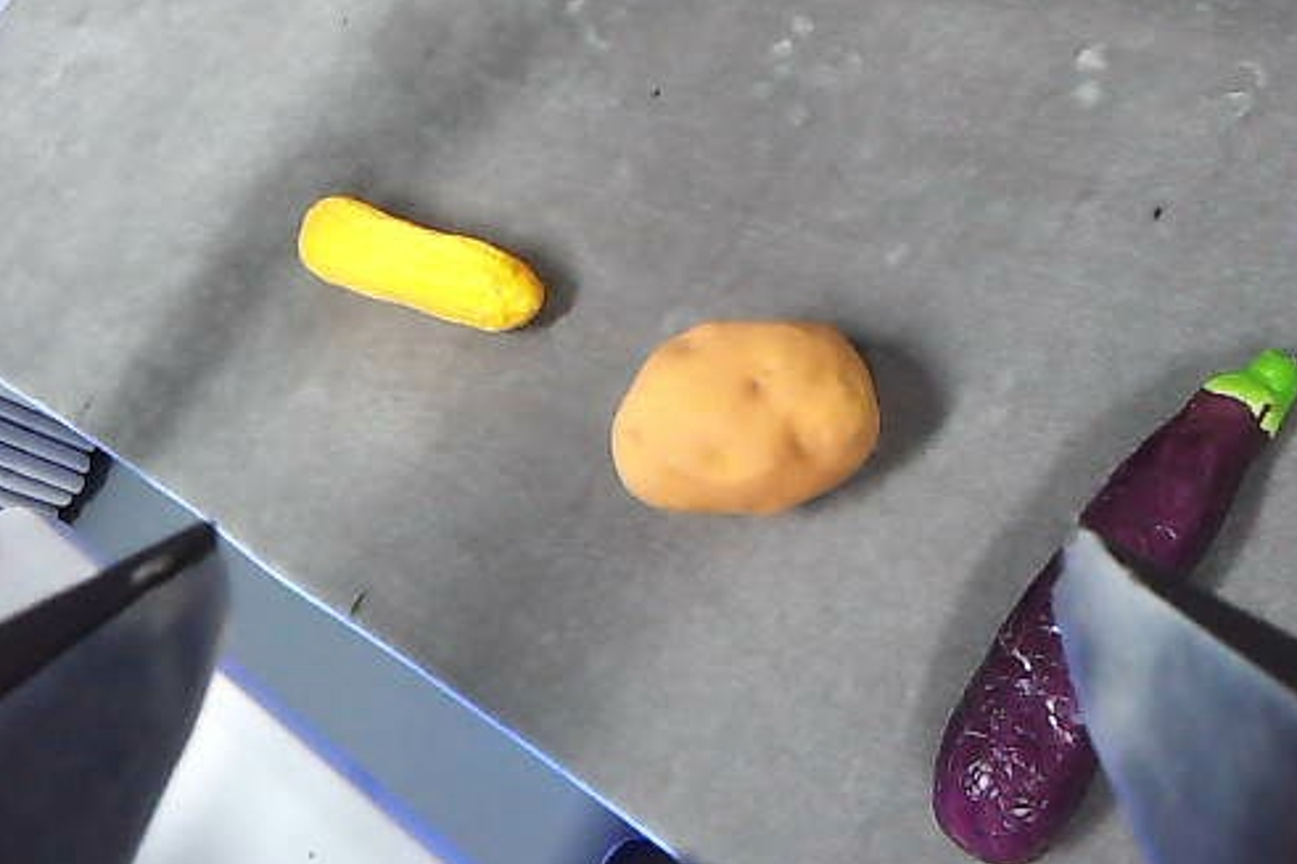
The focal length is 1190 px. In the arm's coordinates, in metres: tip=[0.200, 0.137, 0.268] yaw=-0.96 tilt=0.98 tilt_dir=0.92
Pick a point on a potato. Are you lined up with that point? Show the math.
Potato: pixel (746, 413)
Going straight down, the gripper lands at: (989, 840)
Gap right in the image ~ -0.051 m
Gap up in the image ~ 0.119 m
Image right, in the arm's axes = (cos(yaw), sin(yaw)) = (cos(-0.96), sin(-0.96)) = (0.574, -0.819)
Image up, in the arm's axes = (-sin(yaw), cos(yaw)) = (0.819, 0.574)
Move = gap right * image right + gap up * image up = -0.051 * (0.574, -0.819) + 0.119 * (0.819, 0.574) = (0.068, 0.110) m
New position = tip + move = (0.200, 0.137) + (0.068, 0.110) = (0.268, 0.247) m
Distance to move = sqrt(0.068**2 + 0.110**2) = 0.129 m
Lined up (within 0.02 m)? 0.129 >= 0.02, so no
